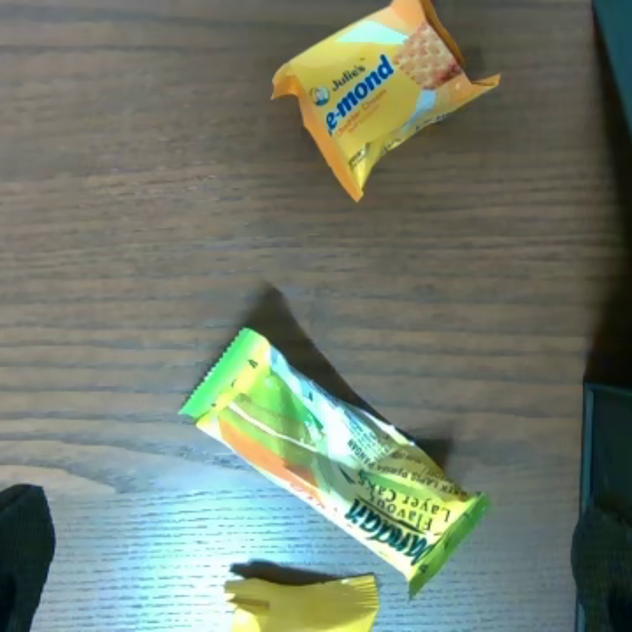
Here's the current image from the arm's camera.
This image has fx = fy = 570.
jaw tips to the bright glare seen at (130, 525) forward along the gripper's axis - 11.4 cm
the bright glare seen at (130, 525) L/R of the gripper - left
